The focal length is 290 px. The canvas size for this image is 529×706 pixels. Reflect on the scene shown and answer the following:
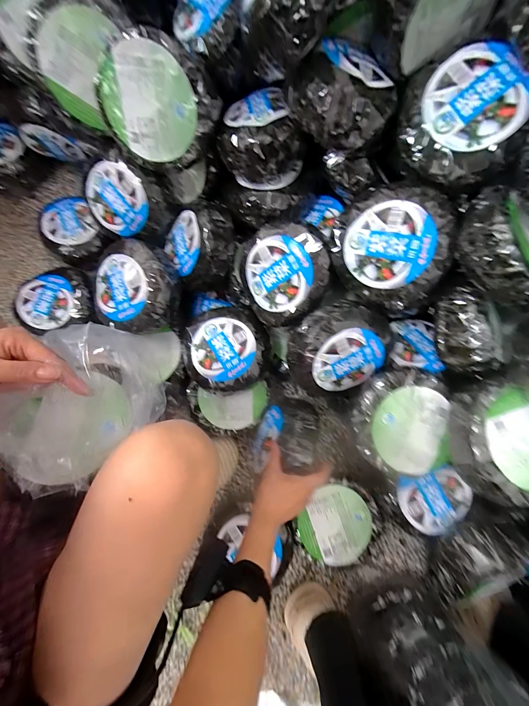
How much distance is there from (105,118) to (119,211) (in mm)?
152

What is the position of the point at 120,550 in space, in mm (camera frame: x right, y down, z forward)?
(-126, 173, 250)

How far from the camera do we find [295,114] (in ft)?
1.493

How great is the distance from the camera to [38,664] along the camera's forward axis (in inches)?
9.80

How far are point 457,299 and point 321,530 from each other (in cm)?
51.4

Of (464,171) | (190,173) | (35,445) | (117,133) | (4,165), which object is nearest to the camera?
(35,445)

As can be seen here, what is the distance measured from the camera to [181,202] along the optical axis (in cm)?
64.1

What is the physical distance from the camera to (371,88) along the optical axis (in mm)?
424

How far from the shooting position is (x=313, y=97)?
0.426 metres

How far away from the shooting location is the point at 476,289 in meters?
0.452

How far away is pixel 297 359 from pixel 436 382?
0.832ft

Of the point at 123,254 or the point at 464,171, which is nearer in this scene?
the point at 464,171

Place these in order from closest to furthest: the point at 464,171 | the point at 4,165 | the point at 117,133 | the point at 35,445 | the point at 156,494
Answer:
the point at 156,494, the point at 35,445, the point at 464,171, the point at 117,133, the point at 4,165

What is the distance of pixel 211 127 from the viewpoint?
50.7 centimetres

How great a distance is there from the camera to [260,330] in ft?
1.994

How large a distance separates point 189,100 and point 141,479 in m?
0.569

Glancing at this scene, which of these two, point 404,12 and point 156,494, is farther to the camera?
point 404,12

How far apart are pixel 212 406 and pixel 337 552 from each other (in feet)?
1.304

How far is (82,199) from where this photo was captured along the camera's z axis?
719 mm

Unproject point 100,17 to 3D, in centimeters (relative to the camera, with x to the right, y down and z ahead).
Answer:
(-26.3, -53.8, 45.9)

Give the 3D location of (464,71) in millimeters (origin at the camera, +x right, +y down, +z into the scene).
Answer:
(274, -384, 391)

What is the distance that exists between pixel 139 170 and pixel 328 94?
0.381 m
